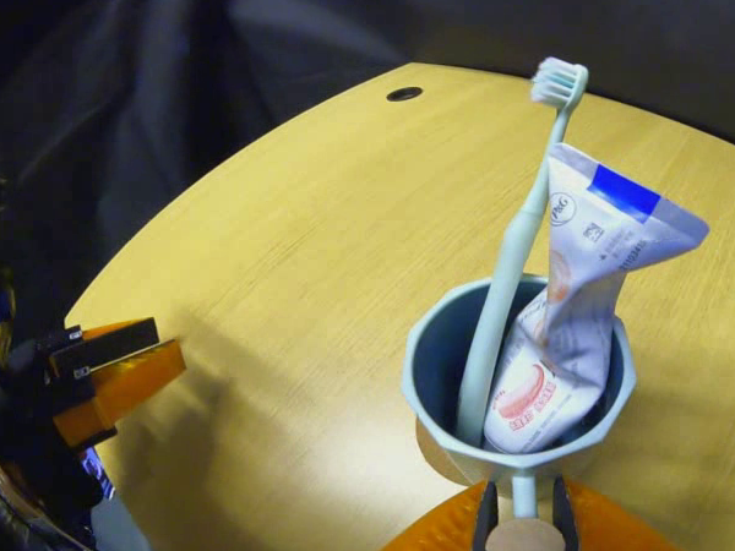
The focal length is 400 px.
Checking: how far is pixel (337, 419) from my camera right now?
I'd say 25.4 cm.
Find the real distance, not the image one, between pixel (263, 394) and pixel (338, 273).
The distance is about 13.0 cm.
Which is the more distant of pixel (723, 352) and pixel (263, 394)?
I'd go with pixel (263, 394).
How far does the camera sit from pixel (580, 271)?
Around 8.8 cm.
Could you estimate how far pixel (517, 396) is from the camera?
11.4 cm or so.
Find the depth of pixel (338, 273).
That's 34.3 cm.
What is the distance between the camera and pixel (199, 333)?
Pixel (199, 333) sits about 36.6 cm away.
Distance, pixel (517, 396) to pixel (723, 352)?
Looks like 18.5 cm.
